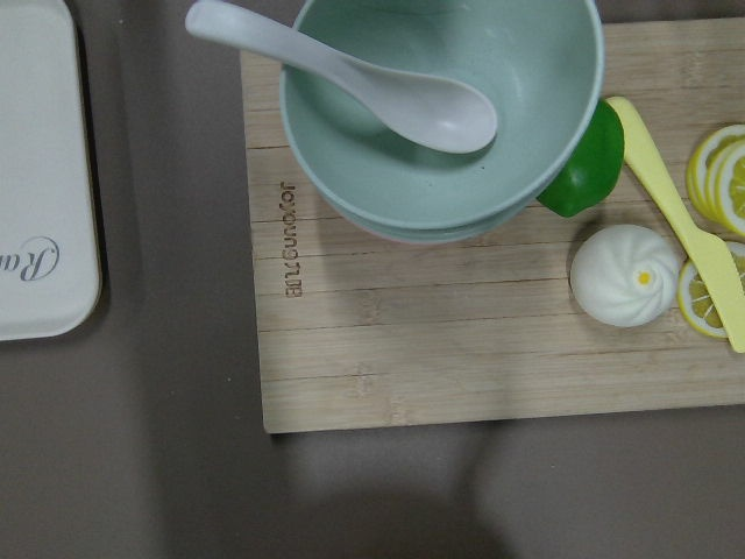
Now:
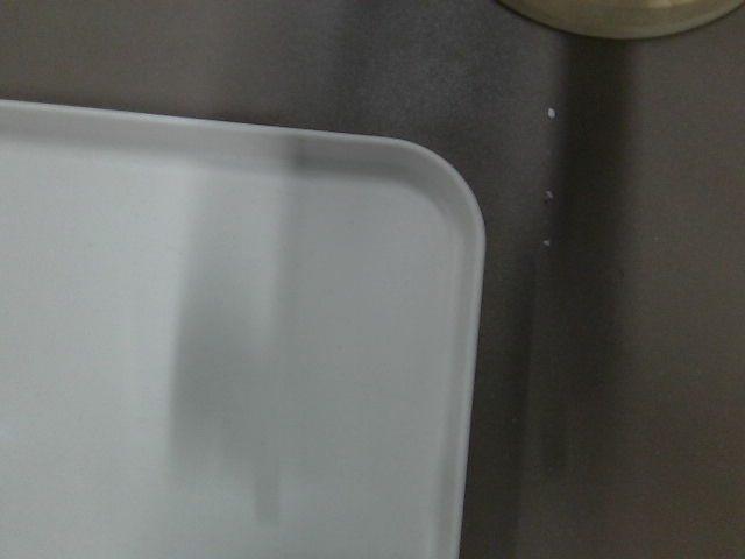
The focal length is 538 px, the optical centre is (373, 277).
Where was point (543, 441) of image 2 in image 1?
[135, 127]
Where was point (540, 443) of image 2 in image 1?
[134, 128]
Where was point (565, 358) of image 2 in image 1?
[140, 81]
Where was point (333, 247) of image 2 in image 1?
[6, 47]
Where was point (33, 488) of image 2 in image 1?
out of view
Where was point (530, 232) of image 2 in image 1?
[111, 17]
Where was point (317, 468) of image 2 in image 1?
[21, 164]
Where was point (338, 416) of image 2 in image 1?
[26, 135]
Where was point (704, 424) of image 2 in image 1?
[218, 101]
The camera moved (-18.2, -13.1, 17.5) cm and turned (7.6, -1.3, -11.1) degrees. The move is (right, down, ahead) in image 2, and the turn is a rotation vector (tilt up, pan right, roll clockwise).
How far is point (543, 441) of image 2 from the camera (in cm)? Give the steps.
Match in image 1: (135, 127)
Lens distortion: small
Without the rotation = (135, 127) rotated by (-7.6, 1.3, 11.1) degrees = (182, 163)
Disparity in x = 182 - 543 = -361 px
Pixels from centre = 182 - 373 = -191 px
Depth = (focal length * move right - pixels from centre * move ahead) / disparity = (538 * (-18.2) - (-191) * 17.5) / (-361) = (-9791.6 - (-3342.5)) / (-361) = -6449.1 / (-361) = 17.9 cm
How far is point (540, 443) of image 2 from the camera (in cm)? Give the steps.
Match in image 1: (134, 128)
Lens distortion: small
Without the rotation = (134, 128) rotated by (-7.6, 1.3, 11.1) degrees = (181, 163)
Disparity in x = 181 - 540 = -359 px
Pixels from centre = 181 - 373 = -192 px
Depth = (focal length * move right - pixels from centre * move ahead) / disparity = (538 * (-18.2) - (-192) * 17.5) / (-359) = (-9791.6 - (-3360)) / (-359) = -6431.6 / (-359) = 17.9 cm
